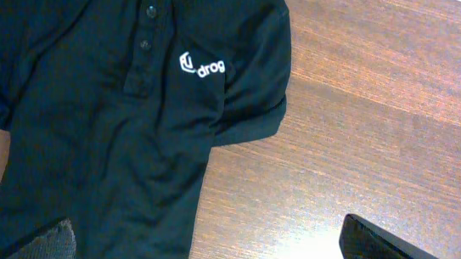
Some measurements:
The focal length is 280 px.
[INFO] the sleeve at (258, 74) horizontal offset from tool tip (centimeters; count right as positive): +5.3
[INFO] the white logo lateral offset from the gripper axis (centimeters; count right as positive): +0.9
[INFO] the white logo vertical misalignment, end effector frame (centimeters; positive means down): -0.6
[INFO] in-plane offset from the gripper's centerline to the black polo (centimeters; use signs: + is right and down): -8.6, -0.2
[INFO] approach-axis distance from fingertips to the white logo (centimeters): 21.9
